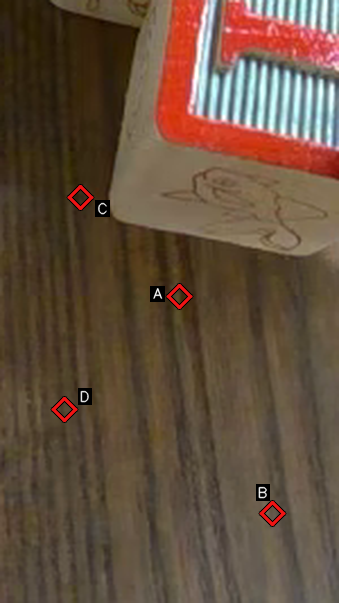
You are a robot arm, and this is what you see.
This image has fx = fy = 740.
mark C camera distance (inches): 4
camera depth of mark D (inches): 4
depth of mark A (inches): 4
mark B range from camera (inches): 4
